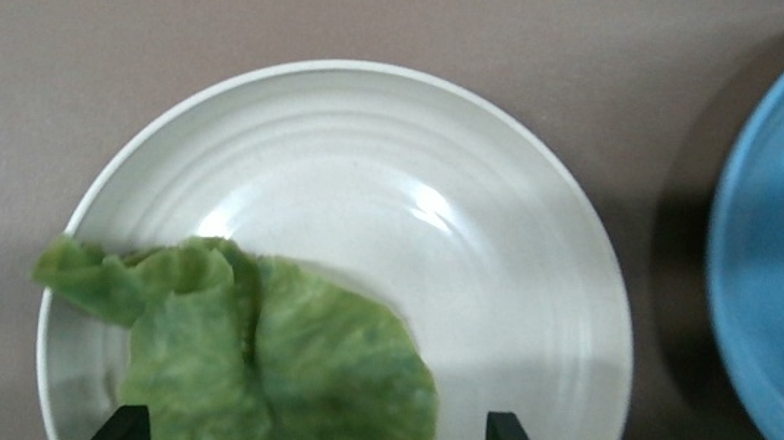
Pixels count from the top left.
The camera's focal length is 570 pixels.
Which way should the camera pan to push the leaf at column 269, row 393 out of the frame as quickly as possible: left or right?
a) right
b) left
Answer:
a) right
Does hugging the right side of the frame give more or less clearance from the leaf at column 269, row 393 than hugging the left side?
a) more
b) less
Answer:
a) more
